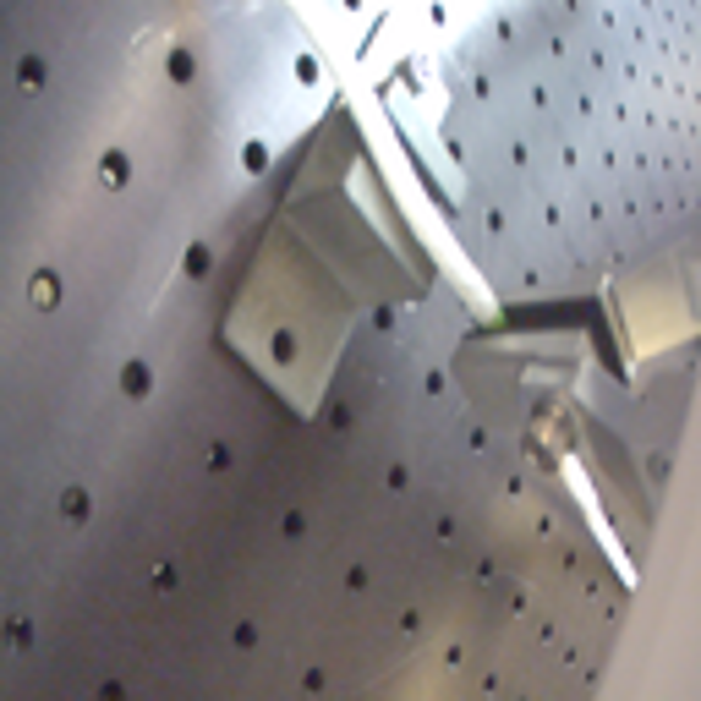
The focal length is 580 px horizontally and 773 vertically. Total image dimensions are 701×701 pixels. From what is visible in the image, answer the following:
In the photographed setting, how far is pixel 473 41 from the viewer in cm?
18.0

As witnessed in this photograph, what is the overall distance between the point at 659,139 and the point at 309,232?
226mm

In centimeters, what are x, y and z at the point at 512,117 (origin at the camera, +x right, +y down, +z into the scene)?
(5.5, -6.3, 19.2)

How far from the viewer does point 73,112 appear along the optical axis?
108mm

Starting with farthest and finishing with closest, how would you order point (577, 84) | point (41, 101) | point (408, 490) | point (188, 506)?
point (577, 84) > point (408, 490) > point (188, 506) > point (41, 101)

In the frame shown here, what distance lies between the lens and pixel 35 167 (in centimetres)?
10.4

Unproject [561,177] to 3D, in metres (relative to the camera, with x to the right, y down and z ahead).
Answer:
(0.080, -0.052, 0.210)

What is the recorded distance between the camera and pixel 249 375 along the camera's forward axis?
0.445 ft

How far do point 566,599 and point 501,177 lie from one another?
0.132 m

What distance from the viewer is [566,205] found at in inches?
8.39

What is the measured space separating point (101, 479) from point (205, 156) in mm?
59

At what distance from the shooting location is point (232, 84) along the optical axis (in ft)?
0.427

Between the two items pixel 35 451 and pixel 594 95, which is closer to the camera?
pixel 35 451

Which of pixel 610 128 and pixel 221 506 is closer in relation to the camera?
pixel 221 506

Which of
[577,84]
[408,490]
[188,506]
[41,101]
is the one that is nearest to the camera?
[41,101]

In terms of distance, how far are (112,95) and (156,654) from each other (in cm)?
9.6

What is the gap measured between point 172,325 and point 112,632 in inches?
2.13

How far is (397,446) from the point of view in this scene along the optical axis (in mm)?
164

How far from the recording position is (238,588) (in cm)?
13.5

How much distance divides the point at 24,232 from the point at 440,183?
9.3 cm

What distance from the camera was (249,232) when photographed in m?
0.135

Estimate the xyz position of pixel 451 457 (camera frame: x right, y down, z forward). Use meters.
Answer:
(0.030, 0.024, 0.177)

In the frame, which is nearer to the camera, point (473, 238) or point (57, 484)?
point (57, 484)
